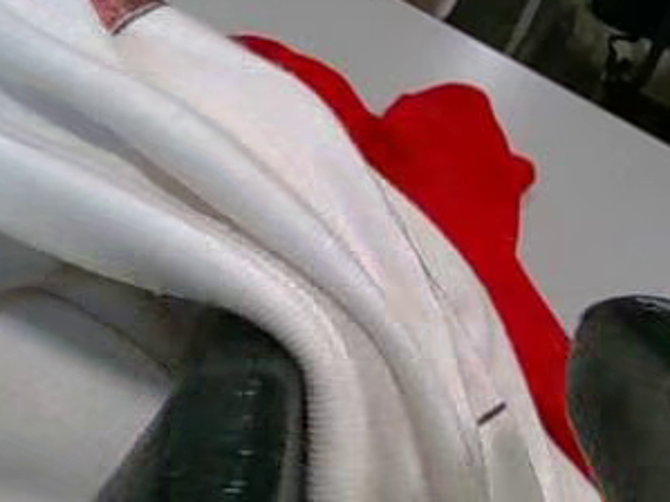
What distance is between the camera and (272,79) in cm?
13.9

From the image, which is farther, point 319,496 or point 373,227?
point 373,227

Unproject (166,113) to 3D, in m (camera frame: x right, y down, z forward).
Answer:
(-0.018, -0.014, 0.096)

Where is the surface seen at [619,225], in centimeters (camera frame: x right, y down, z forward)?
(15.0, -1.4, 46.9)

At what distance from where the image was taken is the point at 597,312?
98mm

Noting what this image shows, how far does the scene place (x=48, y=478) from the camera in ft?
0.356

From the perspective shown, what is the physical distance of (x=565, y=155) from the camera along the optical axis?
51.8 centimetres

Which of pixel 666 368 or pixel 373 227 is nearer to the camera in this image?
pixel 666 368

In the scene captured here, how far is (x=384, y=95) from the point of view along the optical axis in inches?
19.31

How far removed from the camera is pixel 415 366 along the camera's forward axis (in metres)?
0.094

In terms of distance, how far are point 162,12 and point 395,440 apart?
0.087 metres

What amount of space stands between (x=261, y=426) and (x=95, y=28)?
6.2 cm

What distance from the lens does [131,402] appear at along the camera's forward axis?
10.6 centimetres

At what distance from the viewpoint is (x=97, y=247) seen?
92 millimetres

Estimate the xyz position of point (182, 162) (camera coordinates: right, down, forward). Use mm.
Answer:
(-15, -9, 94)

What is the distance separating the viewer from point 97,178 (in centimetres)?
9.2

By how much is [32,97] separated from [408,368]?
0.049 metres

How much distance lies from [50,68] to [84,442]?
43 millimetres
